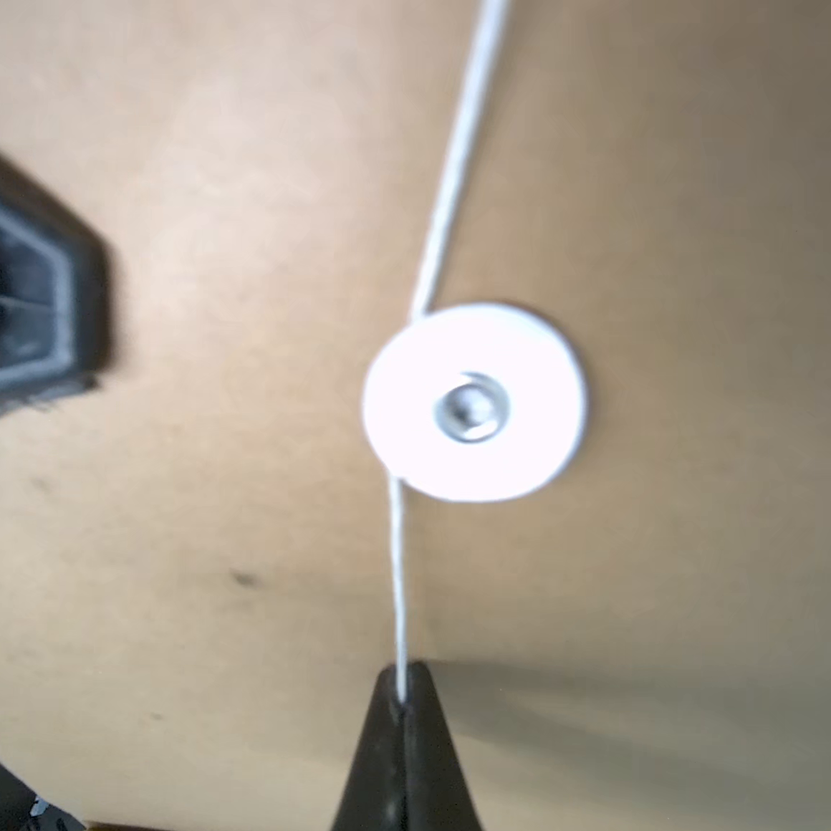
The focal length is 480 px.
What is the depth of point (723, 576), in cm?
6.4
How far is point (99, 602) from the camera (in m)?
0.088
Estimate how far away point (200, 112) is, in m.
0.048
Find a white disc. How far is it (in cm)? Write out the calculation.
Location: (476, 380)
Edge pixels: (362, 408), (585, 397)
Span in the image = sqrt((585 - 362)**2 + (408 - 397)**2) = 223 px
True span ~ 2.5 cm
Depth = focal length * true span / span in the image = 480 * 2.5 / 223 = 5.4 cm
